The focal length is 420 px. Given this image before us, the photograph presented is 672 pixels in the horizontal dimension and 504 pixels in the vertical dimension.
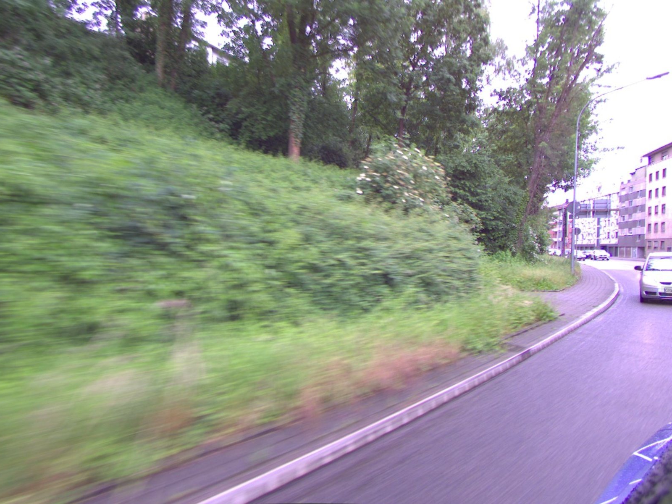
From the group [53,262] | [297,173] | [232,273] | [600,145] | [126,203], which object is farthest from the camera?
[600,145]

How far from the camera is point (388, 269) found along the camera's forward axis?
20.7 feet

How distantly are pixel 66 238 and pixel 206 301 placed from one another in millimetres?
1465

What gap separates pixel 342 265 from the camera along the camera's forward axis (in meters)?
6.07

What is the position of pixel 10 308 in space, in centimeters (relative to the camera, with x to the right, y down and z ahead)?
(-248, 41, 304)

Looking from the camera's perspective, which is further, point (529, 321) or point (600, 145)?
point (600, 145)

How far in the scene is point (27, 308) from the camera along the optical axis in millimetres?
3397

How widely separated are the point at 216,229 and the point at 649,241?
91.6 m

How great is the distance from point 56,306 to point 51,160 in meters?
2.23

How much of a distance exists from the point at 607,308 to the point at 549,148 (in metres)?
16.4

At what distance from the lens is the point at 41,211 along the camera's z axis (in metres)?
3.78

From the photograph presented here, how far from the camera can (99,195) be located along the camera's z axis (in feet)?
14.2

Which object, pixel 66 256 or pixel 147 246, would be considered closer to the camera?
pixel 66 256

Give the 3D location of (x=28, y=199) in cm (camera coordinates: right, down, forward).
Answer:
(-297, -49, 386)

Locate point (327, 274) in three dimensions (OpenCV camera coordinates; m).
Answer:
(-0.13, 0.31, 5.94)

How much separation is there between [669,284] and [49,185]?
50.7ft

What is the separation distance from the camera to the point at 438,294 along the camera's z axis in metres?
7.38

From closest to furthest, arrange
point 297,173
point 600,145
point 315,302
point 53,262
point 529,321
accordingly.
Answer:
point 53,262 → point 315,302 → point 529,321 → point 297,173 → point 600,145

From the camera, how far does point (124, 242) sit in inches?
165

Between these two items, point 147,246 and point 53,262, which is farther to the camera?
point 147,246

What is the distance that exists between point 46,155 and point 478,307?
6.52 metres

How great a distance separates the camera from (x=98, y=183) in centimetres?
413

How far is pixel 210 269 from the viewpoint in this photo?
15.4 feet
